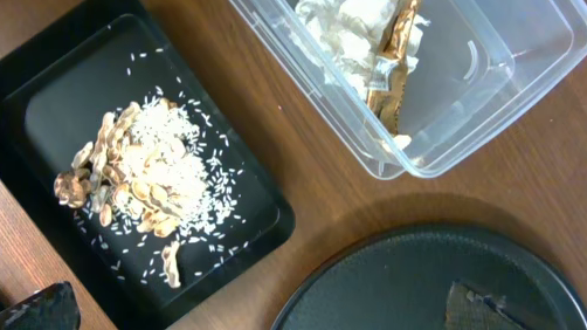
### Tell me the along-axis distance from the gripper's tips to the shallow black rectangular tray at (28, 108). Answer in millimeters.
Around 274 millimeters.

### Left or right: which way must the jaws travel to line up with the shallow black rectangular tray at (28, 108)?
Left.

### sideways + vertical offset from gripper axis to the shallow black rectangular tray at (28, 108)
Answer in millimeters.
223 millimeters left, 36 millimeters down.

